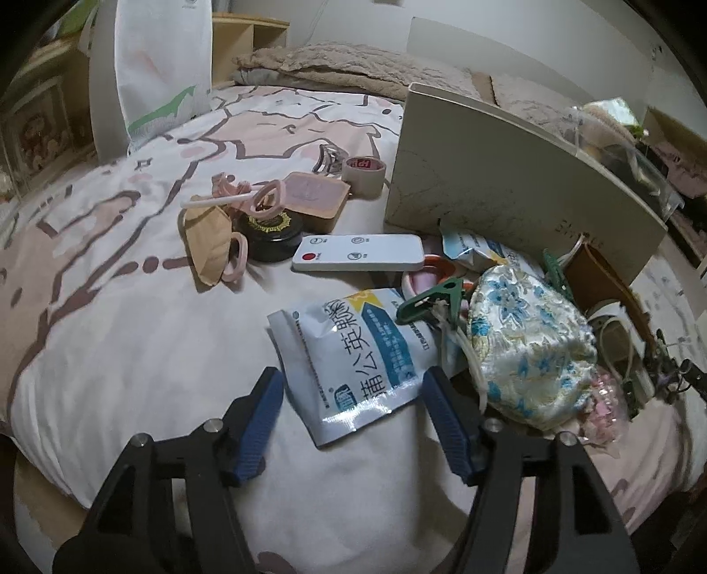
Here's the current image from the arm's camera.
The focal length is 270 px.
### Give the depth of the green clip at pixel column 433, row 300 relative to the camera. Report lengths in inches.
5.1 in.

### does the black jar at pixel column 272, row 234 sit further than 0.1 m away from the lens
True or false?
True.

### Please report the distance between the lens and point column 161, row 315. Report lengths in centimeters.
12.9 cm.

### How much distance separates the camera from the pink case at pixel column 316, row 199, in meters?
0.216 m.

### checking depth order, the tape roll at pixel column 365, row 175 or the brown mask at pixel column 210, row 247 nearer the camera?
The brown mask.

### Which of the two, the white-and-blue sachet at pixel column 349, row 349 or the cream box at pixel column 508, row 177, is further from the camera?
The cream box.

